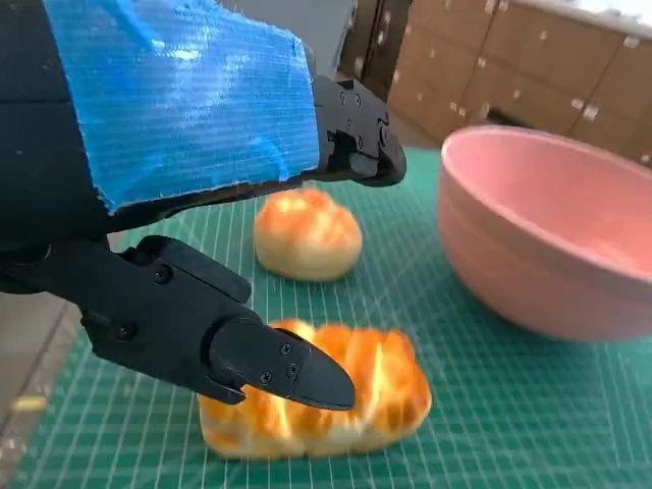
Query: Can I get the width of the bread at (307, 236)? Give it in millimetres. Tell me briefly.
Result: For the bread at (307, 236), the width is 76 mm.
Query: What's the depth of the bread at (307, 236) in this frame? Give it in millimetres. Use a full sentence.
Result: The picture puts the bread at (307, 236) at a depth of 265 mm.
